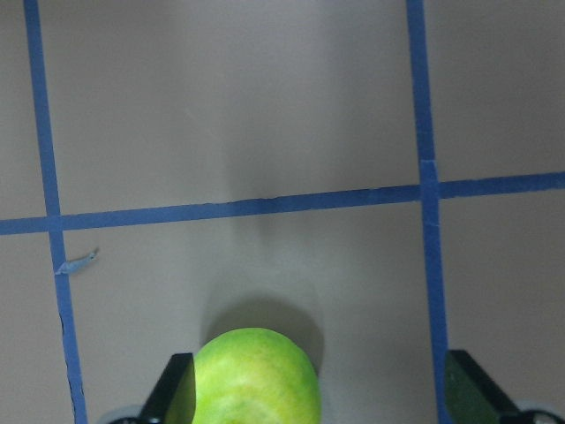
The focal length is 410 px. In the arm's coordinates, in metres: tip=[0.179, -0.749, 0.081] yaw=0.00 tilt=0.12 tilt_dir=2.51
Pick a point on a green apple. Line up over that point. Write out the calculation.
Green apple: at (256, 377)
Where the gripper would land: (320, 299)
Offset right in the image ≈ -0.031 m
Offset up in the image ≈ -0.024 m
Image right, in the arm's axes = (cos(yaw), sin(yaw)) = (cos(0.00), sin(0.00)) = (1.000, 0.000)
Image up, in the arm's axes = (-sin(yaw), cos(yaw)) = (0.000, 1.000)
Move = offset right × image right + offset up × image up = -0.031 × (1.000, 0.000) + (-0.024) × (0.000, 1.000) = (-0.031, -0.024) m
New position = tip + move = (0.179, -0.749) + (-0.031, -0.024) = (0.148, -0.773) m
Distance to move = √((-0.031)² + (-0.024)²) = 0.039 m
Already lined up (within 0.02 m)? 0.039 ≥ 0.02, so no
